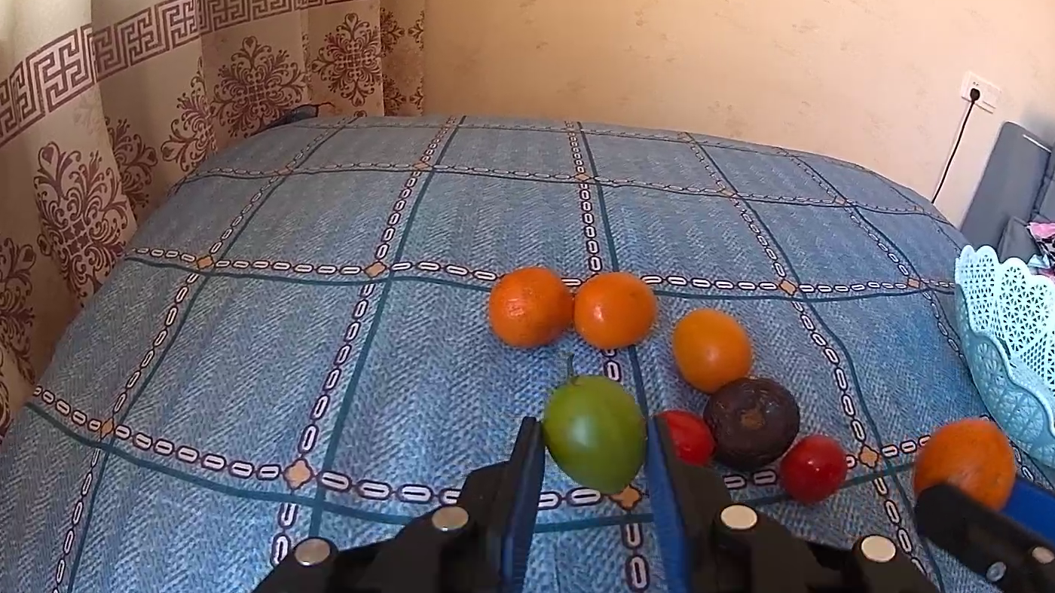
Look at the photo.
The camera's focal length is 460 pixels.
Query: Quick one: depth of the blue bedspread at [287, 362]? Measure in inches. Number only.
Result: 7.1
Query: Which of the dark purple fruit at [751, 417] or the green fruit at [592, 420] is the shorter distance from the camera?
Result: green fruit
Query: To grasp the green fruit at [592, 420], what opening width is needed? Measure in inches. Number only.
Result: 1.1
